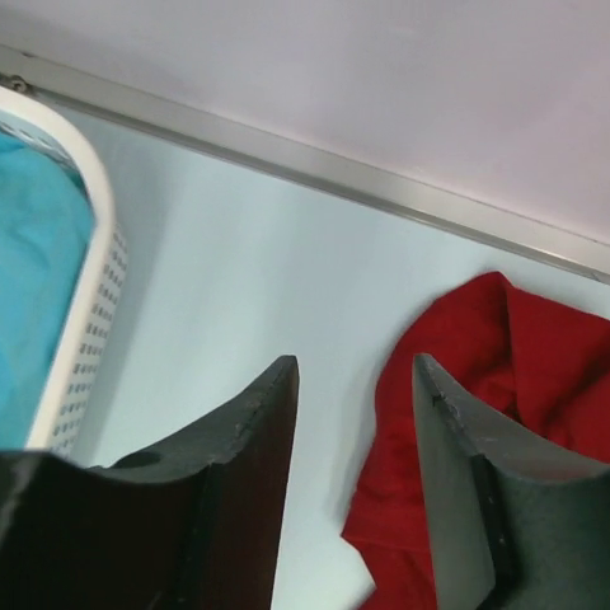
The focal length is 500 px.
Input: In a list sorted by decreasing x-coordinate, would an object exactly at the image centre come before or after the white plastic basket located at (19,115)?
(a) after
(b) before
Output: (b) before
Input: Say the white plastic basket located at (19,115) is blown leftward. Does it drift toward the edge or the middle of the image?
(a) the middle
(b) the edge
Output: (b) the edge
